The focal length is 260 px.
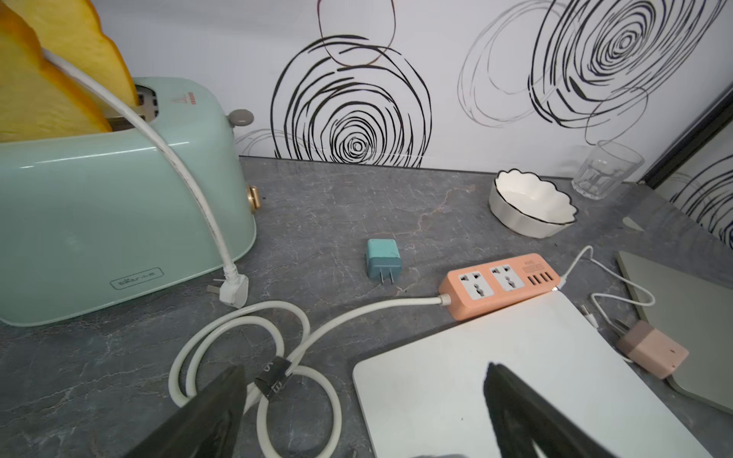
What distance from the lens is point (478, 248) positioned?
0.40 m

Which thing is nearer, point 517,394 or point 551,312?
point 517,394

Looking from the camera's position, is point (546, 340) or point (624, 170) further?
point (624, 170)

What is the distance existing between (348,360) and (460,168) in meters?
0.48

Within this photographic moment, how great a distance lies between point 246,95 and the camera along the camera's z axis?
17.42 inches

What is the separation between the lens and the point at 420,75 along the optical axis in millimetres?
456

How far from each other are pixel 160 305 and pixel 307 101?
1.206 feet

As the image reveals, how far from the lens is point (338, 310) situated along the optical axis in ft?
0.98

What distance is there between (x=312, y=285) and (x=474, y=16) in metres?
0.46

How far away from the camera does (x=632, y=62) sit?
48.2 cm

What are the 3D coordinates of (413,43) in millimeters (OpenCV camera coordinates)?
(82, -292, 423)

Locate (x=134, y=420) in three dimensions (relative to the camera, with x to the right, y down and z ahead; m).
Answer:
(-0.188, 0.145, 0.210)

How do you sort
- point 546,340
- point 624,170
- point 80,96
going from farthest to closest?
point 624,170, point 546,340, point 80,96

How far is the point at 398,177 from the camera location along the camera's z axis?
0.50 metres

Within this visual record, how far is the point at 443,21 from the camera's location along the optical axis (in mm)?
408

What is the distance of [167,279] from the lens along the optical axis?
263mm

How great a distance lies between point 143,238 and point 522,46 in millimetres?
603
